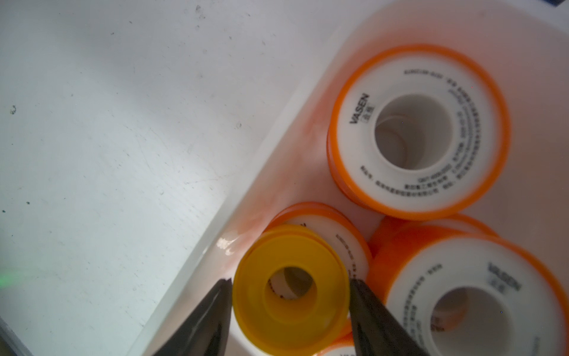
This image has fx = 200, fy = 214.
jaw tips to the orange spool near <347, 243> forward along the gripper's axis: 1.6 centimeters
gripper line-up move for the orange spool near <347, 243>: right by 3.1 centimeters and up by 1.3 centimeters
